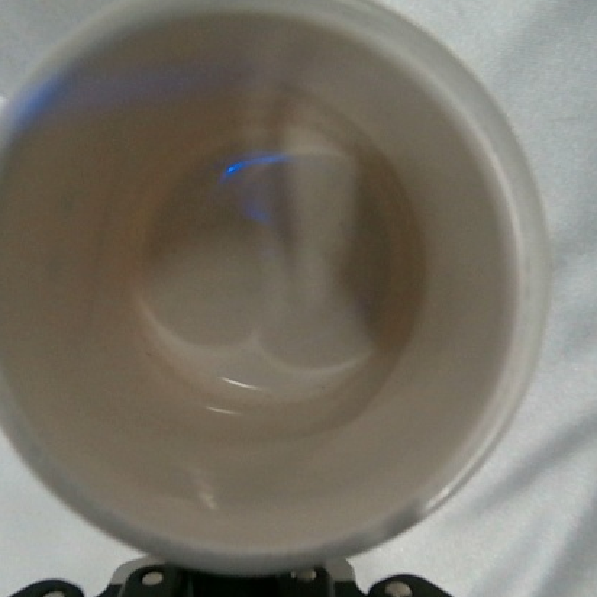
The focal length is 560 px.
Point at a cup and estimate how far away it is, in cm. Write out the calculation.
Position in the image: (254, 261)
Edge pixels: (42, 63), (461, 482)
Span in the image = sqrt((461 - 42)**2 + (482 - 63)**2) = 593 px
Physical span ~ 18.3 cm
Depth = focal length * physical span / span in the image = 560 * 18.3 / 593 = 17.3 cm
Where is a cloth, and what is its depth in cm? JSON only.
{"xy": [591, 536], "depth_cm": 19.4}
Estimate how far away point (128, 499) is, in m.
0.10
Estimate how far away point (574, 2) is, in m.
0.16
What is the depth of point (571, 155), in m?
0.17
